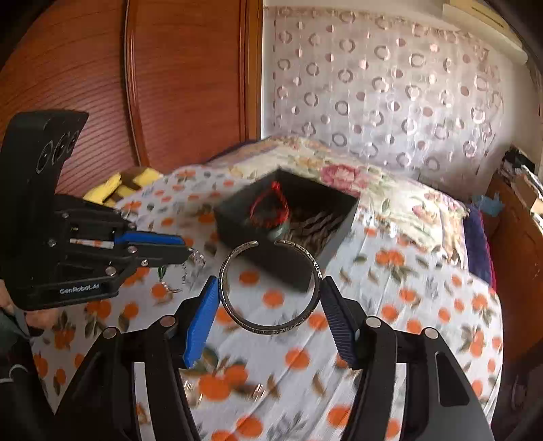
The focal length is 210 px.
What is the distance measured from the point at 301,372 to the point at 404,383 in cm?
10.1

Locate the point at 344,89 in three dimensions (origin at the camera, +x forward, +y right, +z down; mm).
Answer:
(1495, 672, -1256)

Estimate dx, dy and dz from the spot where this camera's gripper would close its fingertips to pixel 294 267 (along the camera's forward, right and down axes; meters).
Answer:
(0.057, 0.021, -0.001)

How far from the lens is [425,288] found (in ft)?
0.655

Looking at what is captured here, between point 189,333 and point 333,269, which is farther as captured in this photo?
point 333,269

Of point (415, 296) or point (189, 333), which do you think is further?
point (415, 296)

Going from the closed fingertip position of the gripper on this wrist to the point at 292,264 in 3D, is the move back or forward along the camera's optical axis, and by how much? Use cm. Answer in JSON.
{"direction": "forward", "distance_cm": 5.6}

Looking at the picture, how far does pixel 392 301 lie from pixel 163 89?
103.7 centimetres

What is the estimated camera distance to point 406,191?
0.915 metres

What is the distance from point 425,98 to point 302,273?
1934 millimetres

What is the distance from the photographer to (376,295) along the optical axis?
0.199m

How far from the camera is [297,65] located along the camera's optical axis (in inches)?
61.52

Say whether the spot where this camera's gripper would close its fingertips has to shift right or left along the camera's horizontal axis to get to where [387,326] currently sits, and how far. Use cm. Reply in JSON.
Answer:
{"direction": "right", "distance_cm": 4.6}

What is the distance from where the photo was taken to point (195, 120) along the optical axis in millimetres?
918

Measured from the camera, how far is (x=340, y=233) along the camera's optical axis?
0.214m

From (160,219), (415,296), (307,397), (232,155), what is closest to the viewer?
(307,397)

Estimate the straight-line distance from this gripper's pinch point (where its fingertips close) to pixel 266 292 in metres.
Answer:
0.083

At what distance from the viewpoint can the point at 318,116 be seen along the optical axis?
1.794 m

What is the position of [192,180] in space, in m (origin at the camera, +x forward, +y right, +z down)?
(0.390, -0.156, -0.096)

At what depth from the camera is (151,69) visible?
1.869ft

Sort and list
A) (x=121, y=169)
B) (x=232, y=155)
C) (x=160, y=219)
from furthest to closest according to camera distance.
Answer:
(x=232, y=155), (x=121, y=169), (x=160, y=219)

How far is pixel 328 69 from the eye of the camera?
144.9 centimetres

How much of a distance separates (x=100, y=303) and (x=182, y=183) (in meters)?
0.275

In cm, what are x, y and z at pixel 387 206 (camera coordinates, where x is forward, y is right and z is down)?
(81.4, 51.3, -10.0)

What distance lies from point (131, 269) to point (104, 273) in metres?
0.021

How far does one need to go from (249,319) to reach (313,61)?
213.3cm

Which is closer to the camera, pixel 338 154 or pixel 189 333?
pixel 189 333
